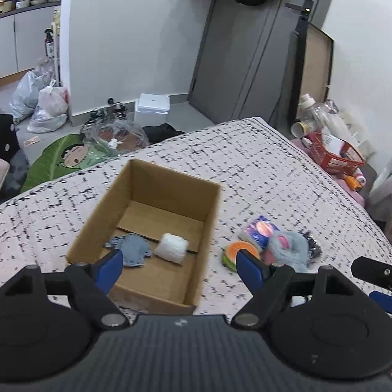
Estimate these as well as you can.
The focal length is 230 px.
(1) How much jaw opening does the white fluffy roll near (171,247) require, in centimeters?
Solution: 4.3 centimeters.
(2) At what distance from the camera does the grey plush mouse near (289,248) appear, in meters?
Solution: 0.335 meters.
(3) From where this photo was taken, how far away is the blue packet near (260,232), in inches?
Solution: 15.3 inches.
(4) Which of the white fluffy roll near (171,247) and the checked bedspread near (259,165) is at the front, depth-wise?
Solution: The white fluffy roll.
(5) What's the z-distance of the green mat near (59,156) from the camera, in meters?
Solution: 1.061 meters.
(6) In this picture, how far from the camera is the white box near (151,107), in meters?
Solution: 1.263 meters.
